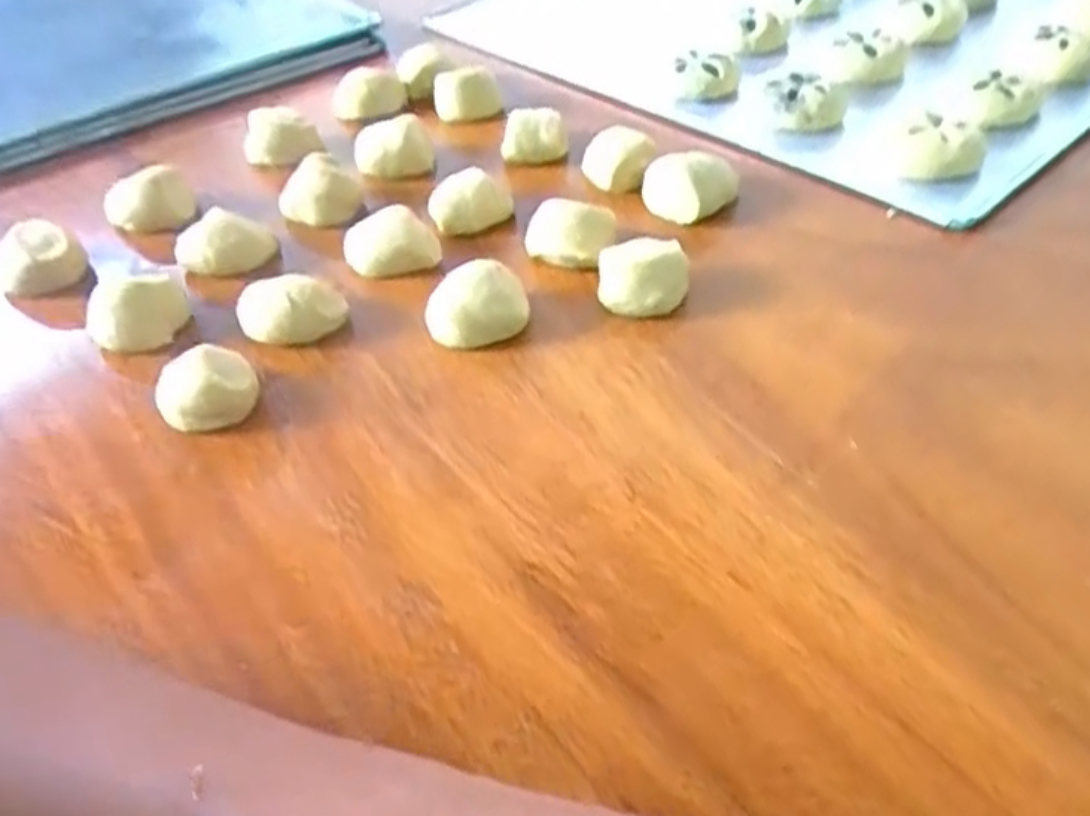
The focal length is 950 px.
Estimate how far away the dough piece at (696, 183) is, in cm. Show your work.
Opposite edges: (641, 188), (739, 188)
Physical span ≈ 5.1 cm
Span in pixels = 739 - 641 = 98 px
Depth = focal length · physical span / span in pixels = 950 · 5.1 / 98 = 49.4 cm
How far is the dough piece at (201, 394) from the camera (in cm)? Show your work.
Opposite edges: (154, 389), (260, 389)
Physical span ≈ 4.5 cm
Span in pixels = 260 - 154 = 106 px
Depth = focal length · physical span / span in pixels = 950 · 4.5 / 106 = 40.3 cm
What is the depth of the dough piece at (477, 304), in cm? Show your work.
Opposite edges: (424, 309), (530, 310)
Physical span ≈ 4.9 cm
Span in pixels = √((530 - 424)² + (310 - 309)²) = 106 px
Depth = focal length · physical span / span in pixels = 950 · 4.9 / 106 = 43.9 cm
